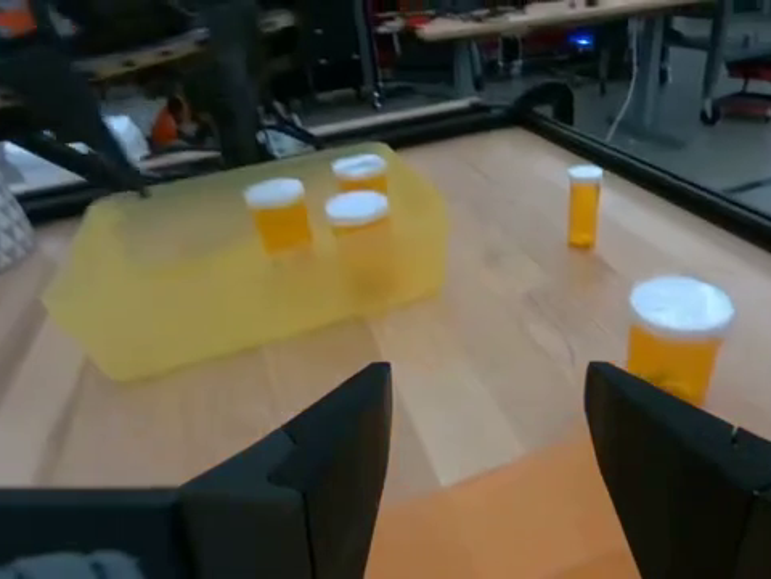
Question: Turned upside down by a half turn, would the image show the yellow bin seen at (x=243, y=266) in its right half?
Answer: yes

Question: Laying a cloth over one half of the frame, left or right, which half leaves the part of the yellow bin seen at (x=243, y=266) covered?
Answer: left

